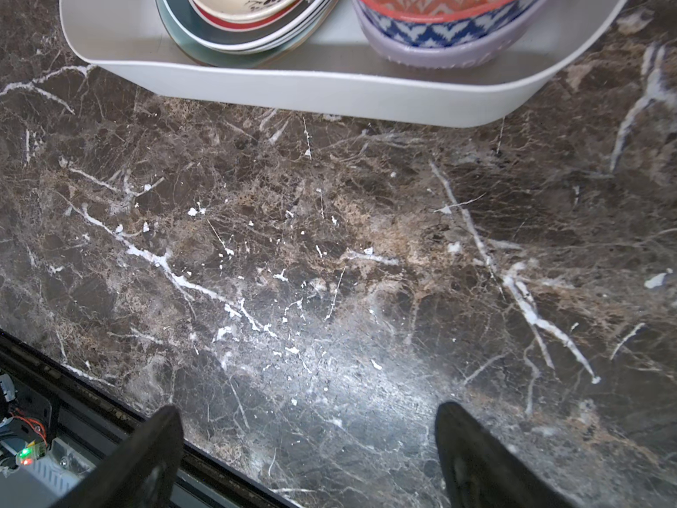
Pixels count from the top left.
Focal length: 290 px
<question>How far away from the viewer does the small green-lit circuit board at pixel x=24, y=454 sit?
a. 0.319 m b. 0.670 m c. 0.971 m d. 0.462 m</question>
<answer>a. 0.319 m</answer>
<question>From the camera's point of view, which is nearer: the black metal base rail at pixel x=78, y=399 or the dark brown marble tabletop at pixel x=299, y=265?
a. the dark brown marble tabletop b. the black metal base rail</question>
<answer>a. the dark brown marble tabletop</answer>
<question>For this image, is the spot at x=202, y=232 less than 0.1 m away from the camera?
a. No b. Yes</question>
<answer>a. No</answer>
<question>the spot at x=583, y=253 vs the spot at x=78, y=319, which is further away
a. the spot at x=583, y=253 b. the spot at x=78, y=319</question>
<answer>b. the spot at x=78, y=319</answer>
<question>Tell me the distance between the camera and the spot at x=315, y=195.
a. 0.108 m b. 0.371 m c. 0.246 m d. 0.163 m</question>
<answer>c. 0.246 m</answer>
<question>What's the distance from my viewpoint to the spot at x=326, y=177?
a. 0.243 m b. 0.918 m c. 0.472 m d. 0.125 m</question>
<answer>a. 0.243 m</answer>
<question>The small green-lit circuit board at pixel x=24, y=454 to the spot at x=78, y=319, how far?
a. 0.168 m b. 0.350 m</question>
<answer>a. 0.168 m</answer>
<question>Could you estimate how far the spot at x=325, y=48 is from the camera?
a. 0.033 m b. 0.123 m c. 0.064 m d. 0.237 m</question>
<answer>d. 0.237 m</answer>
